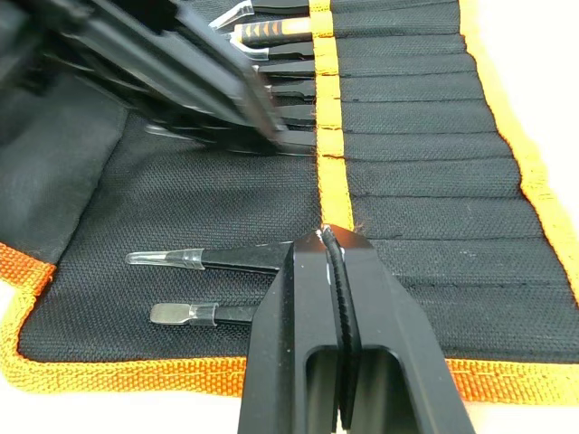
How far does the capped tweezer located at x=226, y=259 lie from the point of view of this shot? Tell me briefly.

Close to 4.4 inches.

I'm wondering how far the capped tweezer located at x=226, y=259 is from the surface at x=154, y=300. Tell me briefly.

Roughly 1.0 inches in a straight line.

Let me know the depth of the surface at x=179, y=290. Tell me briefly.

The depth is 4.3 inches.

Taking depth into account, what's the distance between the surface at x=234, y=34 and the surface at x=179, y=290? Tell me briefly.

About 5.1 inches.

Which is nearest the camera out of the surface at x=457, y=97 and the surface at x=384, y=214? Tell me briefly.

The surface at x=384, y=214 is closest.

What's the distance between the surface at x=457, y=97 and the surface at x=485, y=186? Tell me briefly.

I get 1.8 inches.

